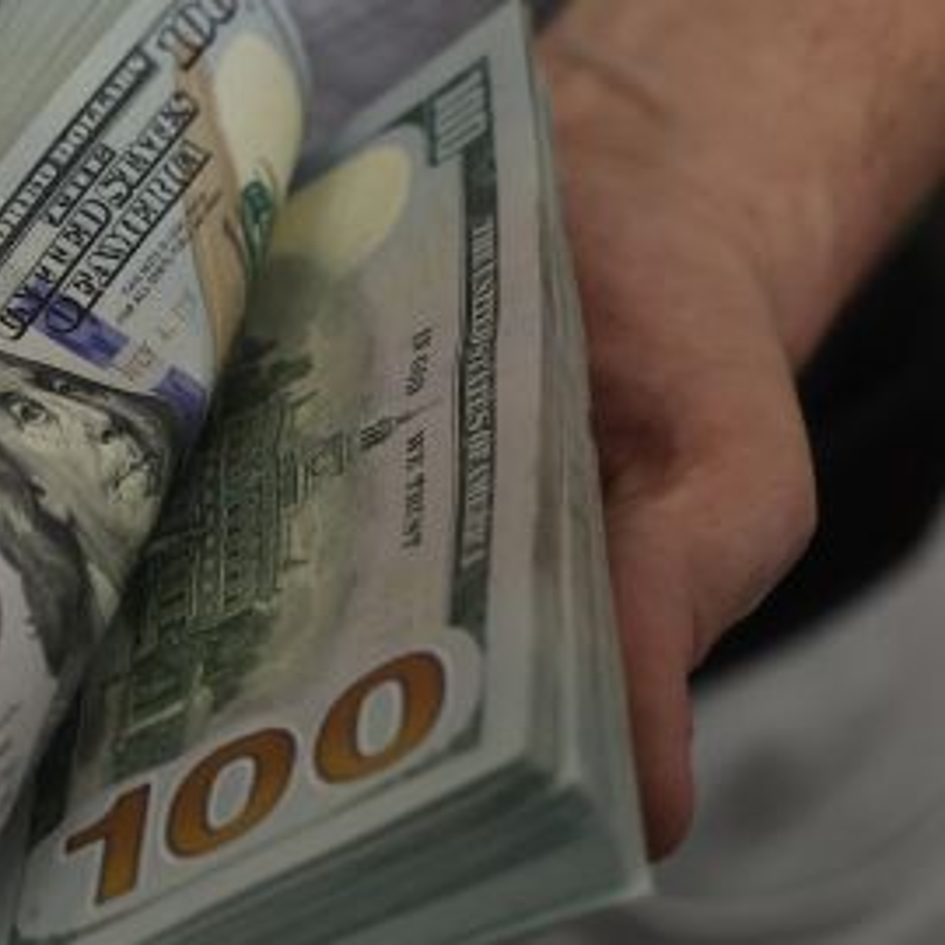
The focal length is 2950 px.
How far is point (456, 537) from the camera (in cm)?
32.7
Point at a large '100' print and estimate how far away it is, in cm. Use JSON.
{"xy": [278, 771], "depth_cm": 31.5}
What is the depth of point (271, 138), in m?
0.398
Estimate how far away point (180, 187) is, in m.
0.374
